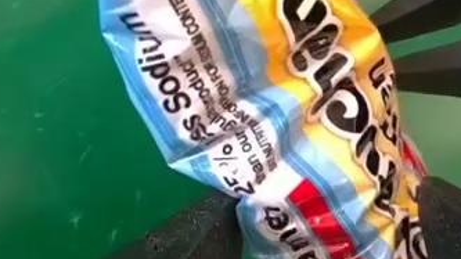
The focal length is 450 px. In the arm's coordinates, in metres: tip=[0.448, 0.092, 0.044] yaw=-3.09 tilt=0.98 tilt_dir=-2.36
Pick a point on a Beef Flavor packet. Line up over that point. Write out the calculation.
Beef Flavor packet: pixel (303, 141)
Going straight down, the gripper lands at: (334, 196)
Error right in the image ≈ -0.012 m
Error up in the image ≈ 0.012 m
Image right, in the arm's axes = (cos(yaw), sin(yaw)) = (cos(-3.09), sin(-3.09)) = (-0.999, -0.052)
Image up, in the arm's axes = (-sin(yaw), cos(yaw)) = (0.052, -0.999)
Move = error right · image right + error up · image up = -0.012 · (-0.999, -0.052) + 0.012 · (0.052, -0.999) = (0.013, -0.011) m
Goal = tip + move = (0.448, 0.092) + (0.013, -0.011) = (0.461, 0.081) m
Distance to move = √(0.013² + (-0.011)²) = 0.017 m
Lined up already (within 0.02 m)? 0.017 < 0.02, so yes
